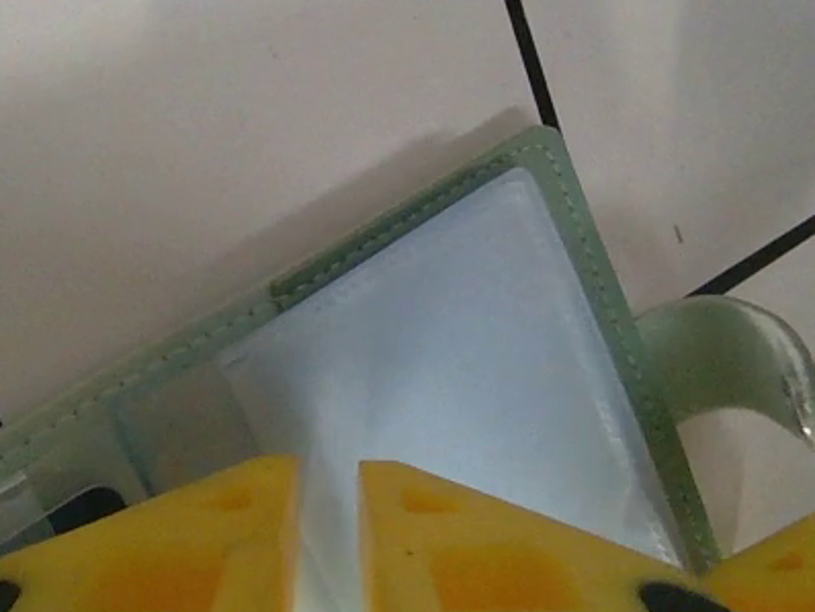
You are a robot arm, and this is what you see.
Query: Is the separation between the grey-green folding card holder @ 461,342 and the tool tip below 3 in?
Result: yes
